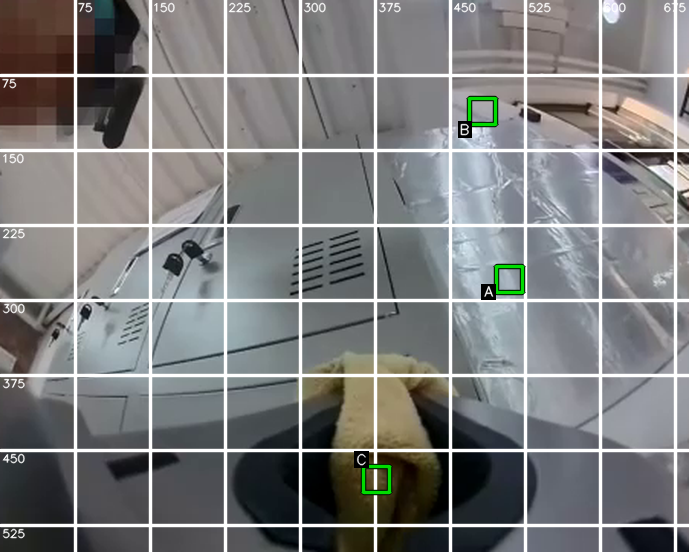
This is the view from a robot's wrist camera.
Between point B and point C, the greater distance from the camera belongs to point B.
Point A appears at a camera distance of 21.1 centimeters.
